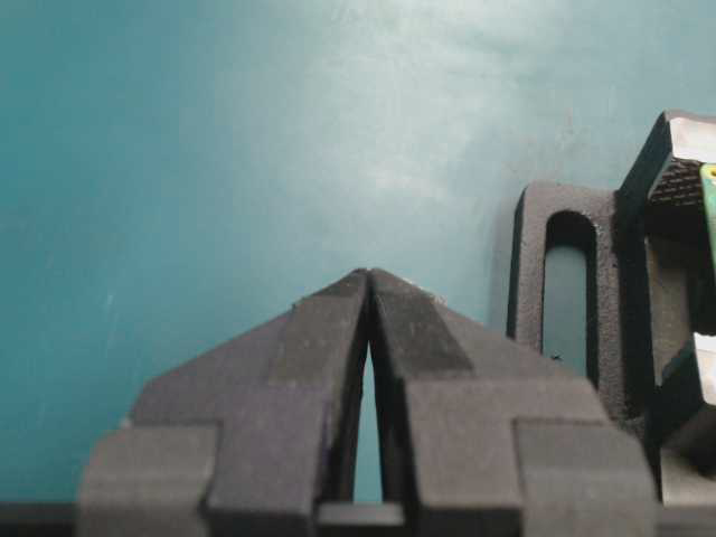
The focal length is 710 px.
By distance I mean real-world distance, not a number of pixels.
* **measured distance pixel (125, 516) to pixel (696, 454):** 0.15 meters.
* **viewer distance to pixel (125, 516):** 0.07 meters.
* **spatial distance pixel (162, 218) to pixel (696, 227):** 0.17 meters.
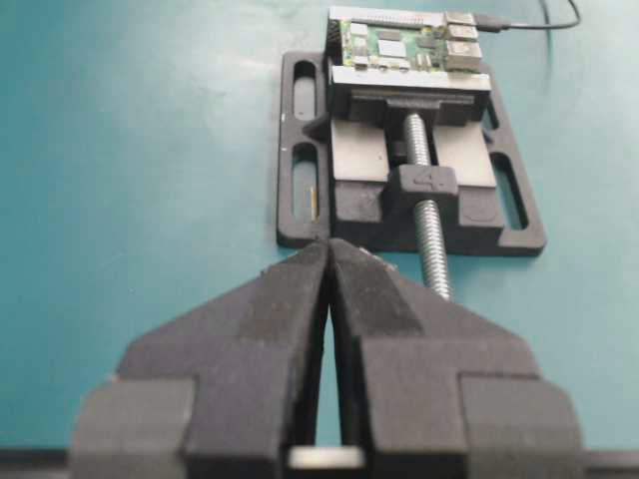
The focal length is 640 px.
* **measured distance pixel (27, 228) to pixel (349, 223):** 0.19 meters.
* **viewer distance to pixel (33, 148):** 0.42 meters.
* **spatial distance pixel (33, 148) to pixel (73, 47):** 0.12 meters.
